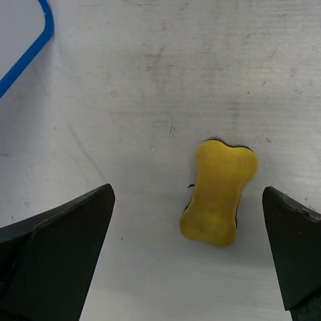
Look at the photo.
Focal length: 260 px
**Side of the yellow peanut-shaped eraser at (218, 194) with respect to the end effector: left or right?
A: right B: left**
A

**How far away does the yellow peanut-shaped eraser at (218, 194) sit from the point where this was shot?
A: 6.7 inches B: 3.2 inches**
A

